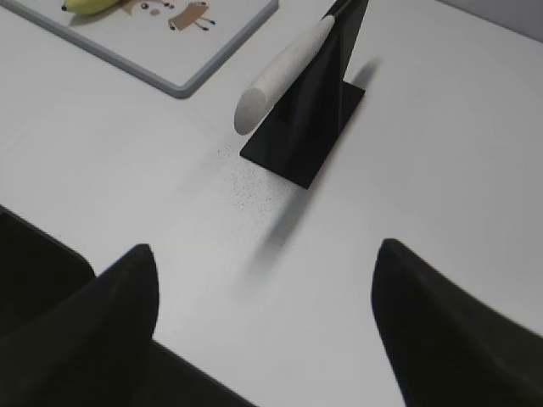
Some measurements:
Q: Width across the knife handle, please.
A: 2.1 centimetres
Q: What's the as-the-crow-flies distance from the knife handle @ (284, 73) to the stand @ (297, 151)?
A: 15.0 centimetres
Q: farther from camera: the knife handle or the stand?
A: The stand
